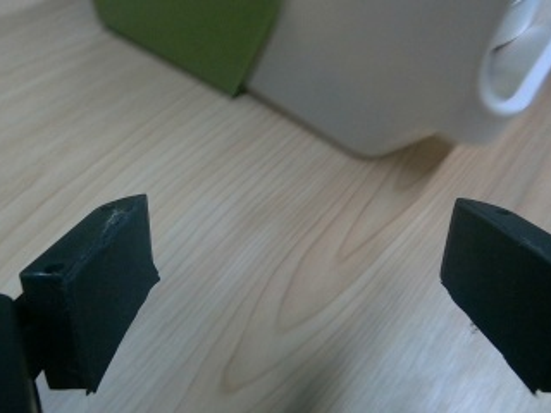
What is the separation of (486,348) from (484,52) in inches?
4.13

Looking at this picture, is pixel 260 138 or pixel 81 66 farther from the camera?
pixel 81 66

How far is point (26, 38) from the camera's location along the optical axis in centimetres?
23.9

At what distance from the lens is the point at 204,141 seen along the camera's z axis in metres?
0.193

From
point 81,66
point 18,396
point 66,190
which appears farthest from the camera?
point 81,66

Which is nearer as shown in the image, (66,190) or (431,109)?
(431,109)

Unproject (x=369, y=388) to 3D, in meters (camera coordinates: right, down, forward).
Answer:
(0.033, 0.064, 0.132)

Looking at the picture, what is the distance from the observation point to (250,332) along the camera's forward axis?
0.140m

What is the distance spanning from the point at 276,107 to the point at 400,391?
0.494 ft

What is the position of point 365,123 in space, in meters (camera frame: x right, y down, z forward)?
(0.041, -0.038, 0.170)

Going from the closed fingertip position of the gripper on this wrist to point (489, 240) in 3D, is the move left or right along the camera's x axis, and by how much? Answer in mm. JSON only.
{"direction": "right", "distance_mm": 34}

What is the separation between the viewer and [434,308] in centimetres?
14.9

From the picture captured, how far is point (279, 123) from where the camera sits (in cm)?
20.4

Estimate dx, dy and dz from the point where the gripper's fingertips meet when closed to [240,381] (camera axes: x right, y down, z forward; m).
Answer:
(-0.018, 0.054, 0.017)

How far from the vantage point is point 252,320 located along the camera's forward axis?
14.2cm

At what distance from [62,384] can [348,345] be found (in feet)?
0.328

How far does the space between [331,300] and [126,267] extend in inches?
3.54

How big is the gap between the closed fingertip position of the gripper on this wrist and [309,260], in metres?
0.048

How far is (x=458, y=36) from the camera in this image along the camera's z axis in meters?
0.120

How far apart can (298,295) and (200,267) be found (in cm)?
4.2

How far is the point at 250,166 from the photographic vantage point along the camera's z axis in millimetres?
186

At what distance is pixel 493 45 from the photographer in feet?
0.385

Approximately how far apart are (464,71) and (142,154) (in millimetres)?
145

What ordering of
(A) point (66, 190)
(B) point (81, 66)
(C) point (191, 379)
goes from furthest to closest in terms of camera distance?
(B) point (81, 66), (A) point (66, 190), (C) point (191, 379)

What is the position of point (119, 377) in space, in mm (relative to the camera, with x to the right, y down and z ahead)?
(-55, 60, 129)

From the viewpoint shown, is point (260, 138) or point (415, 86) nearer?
point (415, 86)

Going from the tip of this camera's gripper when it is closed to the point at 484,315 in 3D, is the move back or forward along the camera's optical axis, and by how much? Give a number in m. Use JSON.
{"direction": "back", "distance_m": 0.040}
